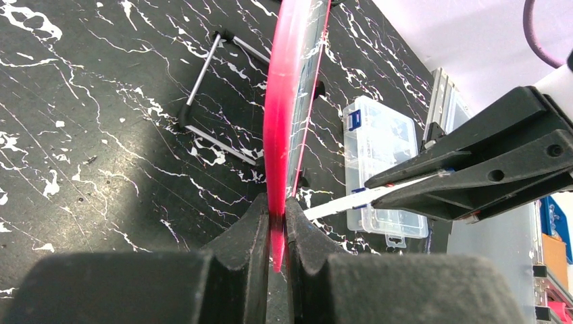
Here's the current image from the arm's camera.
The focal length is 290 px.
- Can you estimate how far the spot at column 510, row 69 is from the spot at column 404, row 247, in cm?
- 52.5cm
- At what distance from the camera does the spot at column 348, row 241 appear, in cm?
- 40.3cm
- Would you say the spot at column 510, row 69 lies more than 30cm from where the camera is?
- yes
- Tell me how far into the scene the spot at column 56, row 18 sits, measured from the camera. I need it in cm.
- 26.7cm
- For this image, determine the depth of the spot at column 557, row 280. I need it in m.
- 0.762m
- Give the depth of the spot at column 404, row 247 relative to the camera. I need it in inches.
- 18.3in
